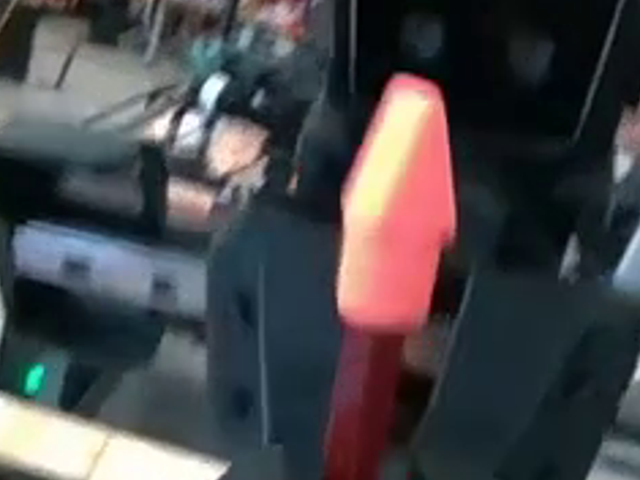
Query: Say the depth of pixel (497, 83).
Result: 20.6 cm
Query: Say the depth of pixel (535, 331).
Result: 16.8 cm
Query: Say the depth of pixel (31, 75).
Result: 512.9 cm
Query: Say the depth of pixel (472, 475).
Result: 9.3 cm
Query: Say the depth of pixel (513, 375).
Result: 16.6 cm
